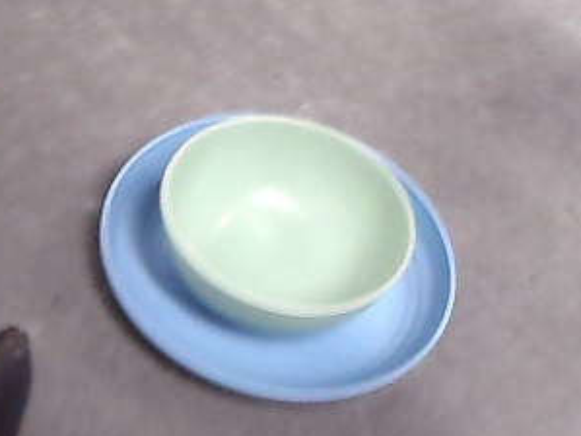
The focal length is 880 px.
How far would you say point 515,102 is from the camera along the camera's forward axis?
0.674 meters

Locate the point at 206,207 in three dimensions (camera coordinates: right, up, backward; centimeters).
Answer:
(-4.6, 0.6, -50.0)

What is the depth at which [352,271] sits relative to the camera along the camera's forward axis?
0.498 metres

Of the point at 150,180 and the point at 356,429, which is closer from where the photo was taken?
the point at 356,429

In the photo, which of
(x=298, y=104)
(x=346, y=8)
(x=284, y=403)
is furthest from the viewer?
(x=346, y=8)

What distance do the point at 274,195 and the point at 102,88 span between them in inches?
5.56

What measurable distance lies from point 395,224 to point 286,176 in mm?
73

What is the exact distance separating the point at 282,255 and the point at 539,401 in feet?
0.541

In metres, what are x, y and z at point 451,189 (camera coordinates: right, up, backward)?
(0.110, 0.019, -0.594)

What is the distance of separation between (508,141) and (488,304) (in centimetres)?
15.7

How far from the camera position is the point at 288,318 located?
0.440m

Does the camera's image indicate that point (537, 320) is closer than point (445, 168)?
Yes

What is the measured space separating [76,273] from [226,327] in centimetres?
8.4

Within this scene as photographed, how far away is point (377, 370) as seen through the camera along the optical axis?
0.469 metres

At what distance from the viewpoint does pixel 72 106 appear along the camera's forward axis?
560 mm

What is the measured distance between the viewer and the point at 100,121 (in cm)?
55.7

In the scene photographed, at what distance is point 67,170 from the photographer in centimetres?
52.5

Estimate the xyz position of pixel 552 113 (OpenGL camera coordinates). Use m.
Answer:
(0.206, 0.081, -0.675)

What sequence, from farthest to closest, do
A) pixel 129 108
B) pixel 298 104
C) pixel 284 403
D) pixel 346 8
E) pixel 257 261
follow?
pixel 346 8
pixel 298 104
pixel 129 108
pixel 257 261
pixel 284 403

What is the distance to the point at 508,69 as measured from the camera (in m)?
0.702

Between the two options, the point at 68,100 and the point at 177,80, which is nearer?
the point at 68,100

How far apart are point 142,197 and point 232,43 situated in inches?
6.99

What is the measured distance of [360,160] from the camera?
51.3cm
